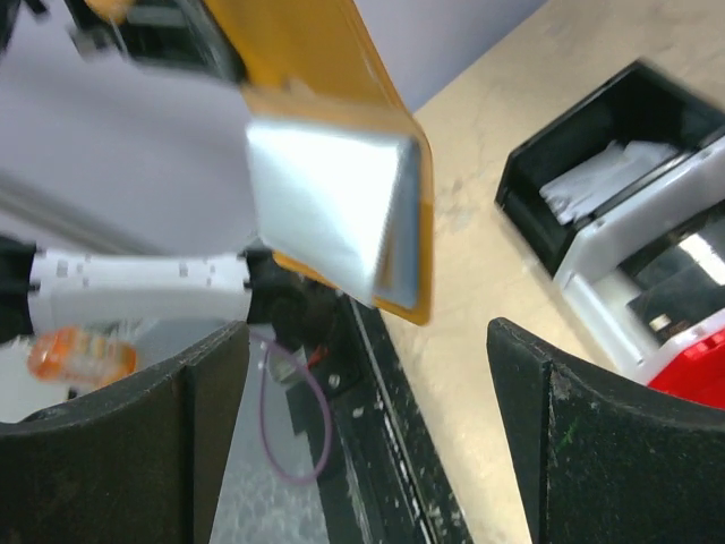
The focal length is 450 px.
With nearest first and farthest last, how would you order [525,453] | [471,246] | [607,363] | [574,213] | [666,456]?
[666,456] → [525,453] → [607,363] → [574,213] → [471,246]

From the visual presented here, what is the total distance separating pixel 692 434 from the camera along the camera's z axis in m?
0.054

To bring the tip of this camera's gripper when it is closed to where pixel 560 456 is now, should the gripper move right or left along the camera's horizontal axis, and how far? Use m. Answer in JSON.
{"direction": "right", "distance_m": 0.041}

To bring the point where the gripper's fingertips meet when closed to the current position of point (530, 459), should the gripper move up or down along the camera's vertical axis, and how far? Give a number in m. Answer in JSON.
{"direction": "down", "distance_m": 0.029}

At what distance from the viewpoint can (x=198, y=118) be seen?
2.102 ft

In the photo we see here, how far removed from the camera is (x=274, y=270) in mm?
499

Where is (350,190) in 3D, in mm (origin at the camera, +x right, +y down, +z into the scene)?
(-7, -34, 173)

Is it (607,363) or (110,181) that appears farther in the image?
(110,181)

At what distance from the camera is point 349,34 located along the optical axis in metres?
0.137

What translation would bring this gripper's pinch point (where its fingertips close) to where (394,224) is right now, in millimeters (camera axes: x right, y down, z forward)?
(11, -36, 23)

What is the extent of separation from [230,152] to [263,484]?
0.483 metres

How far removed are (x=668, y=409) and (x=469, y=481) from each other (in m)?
0.388

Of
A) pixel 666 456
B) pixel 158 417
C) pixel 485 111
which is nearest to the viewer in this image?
pixel 666 456

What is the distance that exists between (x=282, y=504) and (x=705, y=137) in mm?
567

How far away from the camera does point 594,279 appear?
408 millimetres

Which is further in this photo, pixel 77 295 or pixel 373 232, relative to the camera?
pixel 77 295

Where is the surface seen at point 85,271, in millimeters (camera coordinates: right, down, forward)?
(-265, -6, 411)

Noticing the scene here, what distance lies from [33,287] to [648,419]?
0.460 m

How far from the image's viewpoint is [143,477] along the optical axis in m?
0.080

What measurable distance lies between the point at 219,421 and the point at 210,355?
0.020 m

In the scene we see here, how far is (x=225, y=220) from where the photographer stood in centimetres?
78.4

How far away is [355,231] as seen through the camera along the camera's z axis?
0.566 ft

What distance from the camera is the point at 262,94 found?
188mm

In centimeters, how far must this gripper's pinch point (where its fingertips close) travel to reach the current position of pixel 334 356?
42.6

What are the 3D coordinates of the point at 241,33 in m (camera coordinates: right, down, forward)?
(-0.049, -0.094, 0.169)

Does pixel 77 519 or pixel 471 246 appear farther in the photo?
pixel 471 246

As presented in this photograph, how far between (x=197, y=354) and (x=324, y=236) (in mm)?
88
